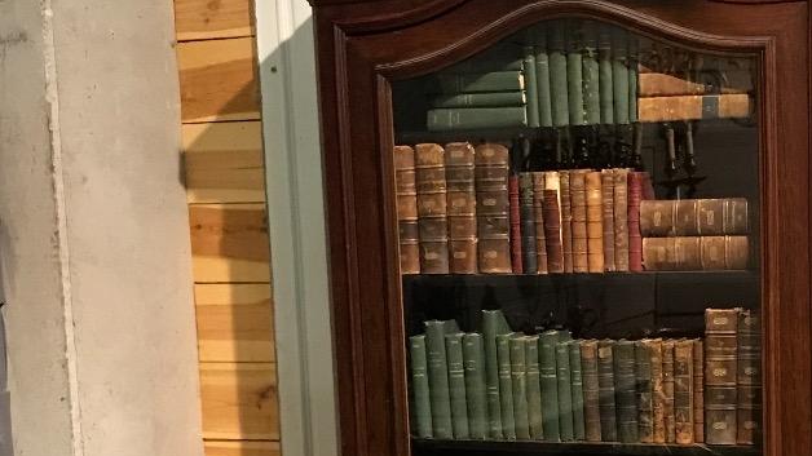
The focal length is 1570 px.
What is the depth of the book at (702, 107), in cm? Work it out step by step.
Opposite edges: (637, 109), (752, 105)
True span ≈ 17.8 cm
Span in the image = sqrt((752 - 637)^2 + (109 - 105)^2) = 115 px
Distance from the camera = focal length * true span / span in the image = 1570 * 17.8 / 115 = 243.0 cm
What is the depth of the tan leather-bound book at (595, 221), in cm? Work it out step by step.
Opposite edges: (592, 171), (596, 273)
True span ≈ 16.7 cm
Span in the image = sqrt((596 - 592)^2 + (273 - 171)^2) = 102 px
Distance from the camera = focal length * true span / span in the image = 1570 * 16.7 / 102 = 257.0 cm
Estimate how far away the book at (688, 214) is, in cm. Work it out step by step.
Opposite edges: (639, 218), (749, 216)
True span ≈ 17.4 cm
Span in the image = sqrt((749 - 639)^2 + (218 - 216)^2) = 110 px
Distance from the camera = focal length * true span / span in the image = 1570 * 17.4 / 110 = 248.3 cm
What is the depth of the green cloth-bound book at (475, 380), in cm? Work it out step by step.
Opposite edges: (471, 332), (479, 441)
True span ≈ 18.5 cm
Span in the image = sqrt((479 - 471)^2 + (441 - 332)^2) = 109 px
Distance from the camera = focal length * true span / span in the image = 1570 * 18.5 / 109 = 266.5 cm
